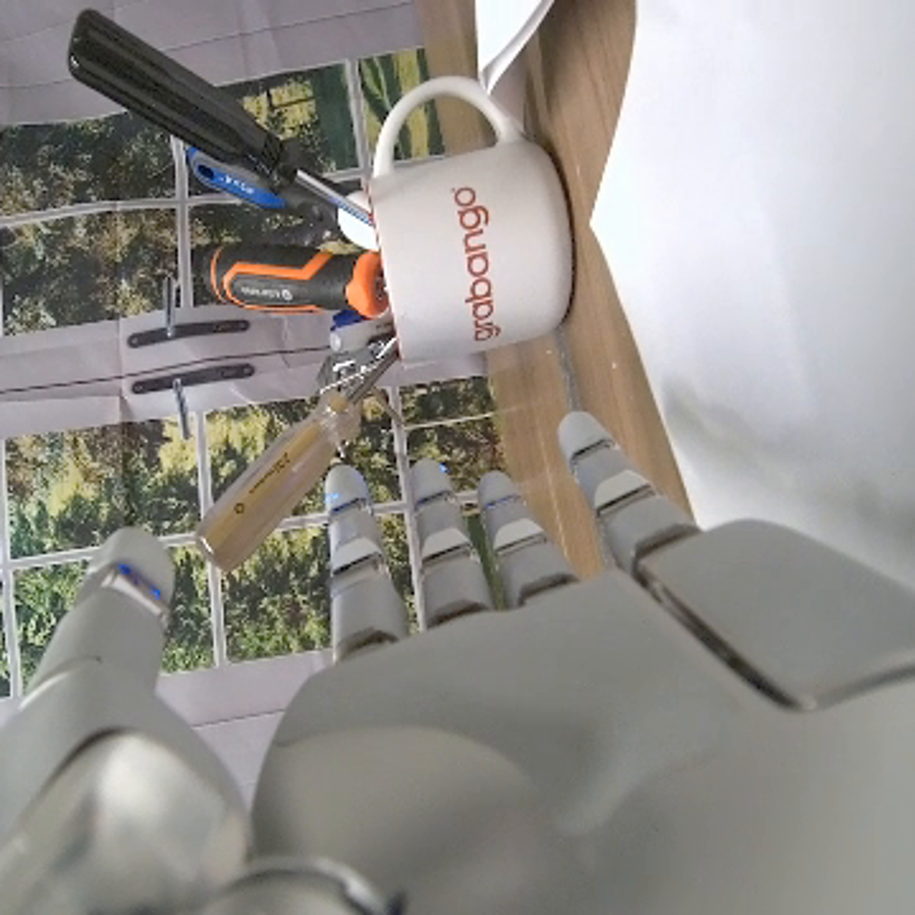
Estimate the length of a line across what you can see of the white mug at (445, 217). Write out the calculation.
Real size ≈ 8.8 cm
Edge pixels: (374, 233), (563, 192)
Size in pixels = √((563 − 374)² + (233 − 192)²) = 193 px
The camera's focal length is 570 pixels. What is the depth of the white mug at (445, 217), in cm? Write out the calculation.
Depth = focal length × real size ÷ size in pixels = 570 × 8.8 ÷ 193 = 26.0 cm
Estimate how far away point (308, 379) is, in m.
0.573
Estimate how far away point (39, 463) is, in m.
0.562
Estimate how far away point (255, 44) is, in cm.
61.9
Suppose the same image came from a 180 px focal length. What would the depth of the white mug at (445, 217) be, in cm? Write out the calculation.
Depth = focal length × real size ÷ size in pixels = 180 × 8.8 ÷ 193 = 8.2 cm
